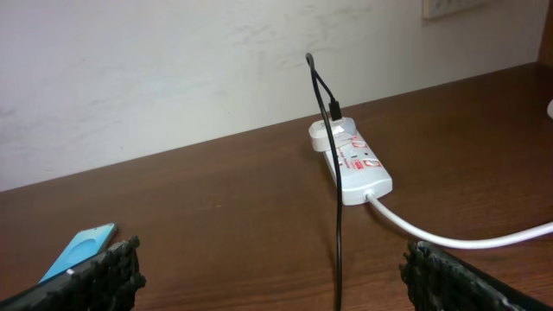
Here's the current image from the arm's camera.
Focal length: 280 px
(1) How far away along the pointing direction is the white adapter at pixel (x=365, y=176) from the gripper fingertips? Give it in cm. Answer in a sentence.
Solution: Projected onto the approach axis, the distance from the fingertips to the white adapter at pixel (x=365, y=176) comes to 23.5 cm.
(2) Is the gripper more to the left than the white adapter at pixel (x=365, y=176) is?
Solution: yes
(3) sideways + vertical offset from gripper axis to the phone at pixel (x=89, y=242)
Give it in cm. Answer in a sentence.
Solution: To center the phone at pixel (x=89, y=242) on the tool axis, the gripper moves 26.8 cm left and 21.0 cm down.
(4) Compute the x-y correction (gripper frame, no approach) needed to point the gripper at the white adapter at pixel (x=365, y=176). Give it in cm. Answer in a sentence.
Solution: To center the white adapter at pixel (x=365, y=176) on the tool axis, the gripper moves 11.3 cm right and 9.8 cm down.
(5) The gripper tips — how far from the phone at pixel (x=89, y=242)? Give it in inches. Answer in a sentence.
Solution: Measured from the fingertips, the phone at pixel (x=89, y=242) is 16.4 in away.
